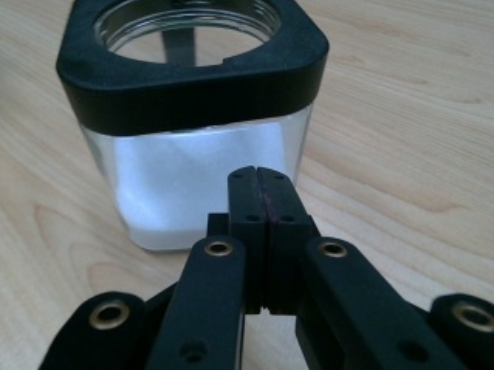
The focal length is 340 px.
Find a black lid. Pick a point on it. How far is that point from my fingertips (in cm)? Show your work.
Where the fingertips would meet: pixel (253, 210), depth ≈ 11.2 cm
Black lid: pixel (276, 87), depth ≈ 8.6 cm
Forward = object depth - fingertip depth = 8.6 - 11.2 = -2.6 cm
Right of the fingertips ≈ 0.4 cm
Down from the fingertips ≈ -3.3 cm
Total distance = sqrt(forward^2 + right^2 + down^2) = sqrt((-2.6)^2 + 0.4^2 + (-3.3)^2) = 4.2 cm
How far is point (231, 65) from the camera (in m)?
0.084
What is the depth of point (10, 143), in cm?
18.8
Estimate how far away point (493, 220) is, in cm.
14.9
